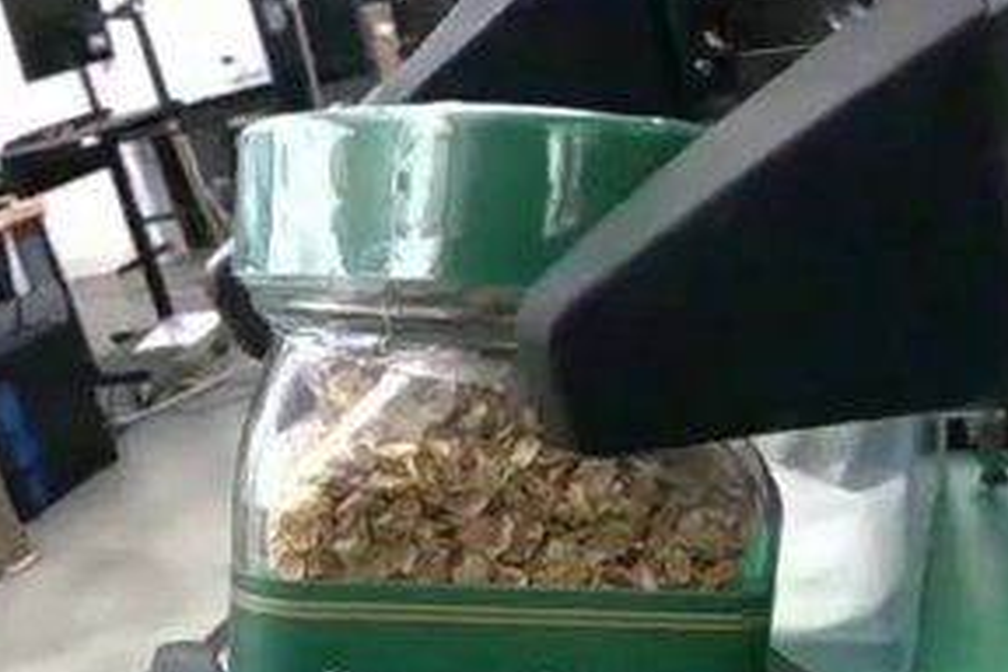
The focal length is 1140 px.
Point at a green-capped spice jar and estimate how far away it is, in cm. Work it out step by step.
Pixel: (495, 670)
Opposite edges: (229, 612), (768, 612)
Size in the image = 768 - 229 = 539 px
Actual size: about 4.0 cm
Distance = focal length * actual size / size in the image = 1140 * 4.0 / 539 = 8.5 cm
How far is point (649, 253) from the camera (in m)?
0.07
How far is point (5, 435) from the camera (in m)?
3.90
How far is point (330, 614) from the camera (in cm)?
8.0
